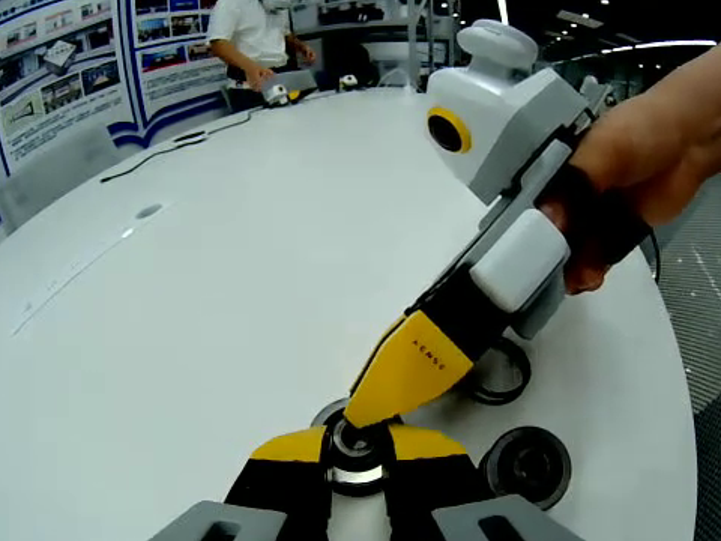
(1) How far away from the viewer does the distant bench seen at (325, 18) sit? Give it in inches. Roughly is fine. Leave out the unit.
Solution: 77
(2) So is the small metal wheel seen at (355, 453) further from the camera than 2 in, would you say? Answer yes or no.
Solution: Yes.
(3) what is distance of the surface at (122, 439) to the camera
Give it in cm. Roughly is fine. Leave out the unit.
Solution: 12
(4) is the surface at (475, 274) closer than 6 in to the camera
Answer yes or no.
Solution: Yes.
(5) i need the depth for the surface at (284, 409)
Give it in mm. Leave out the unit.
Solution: 148
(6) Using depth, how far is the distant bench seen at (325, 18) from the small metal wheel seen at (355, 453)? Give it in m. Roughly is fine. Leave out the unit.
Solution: 2.80
